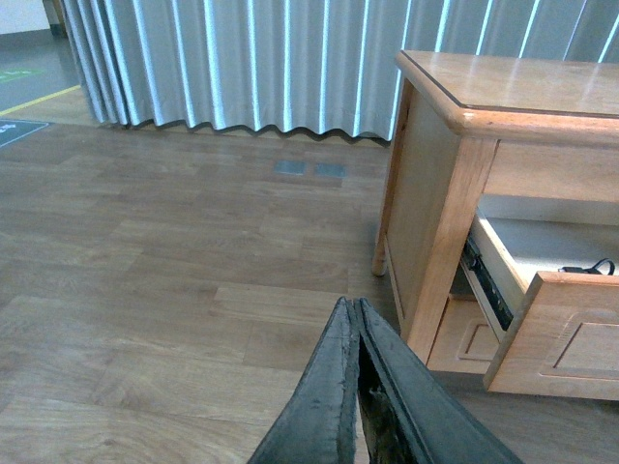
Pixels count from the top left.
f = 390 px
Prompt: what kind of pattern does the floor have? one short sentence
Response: It has a wood-grain plank pattern.

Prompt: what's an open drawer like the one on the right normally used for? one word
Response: Storage

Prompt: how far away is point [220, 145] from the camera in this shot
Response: 1.81 meters

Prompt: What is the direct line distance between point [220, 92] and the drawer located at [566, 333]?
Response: 1.77 meters

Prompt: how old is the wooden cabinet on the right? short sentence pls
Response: The photo can't tell me how old the cabinet is.

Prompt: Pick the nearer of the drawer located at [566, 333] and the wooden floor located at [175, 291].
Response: the drawer

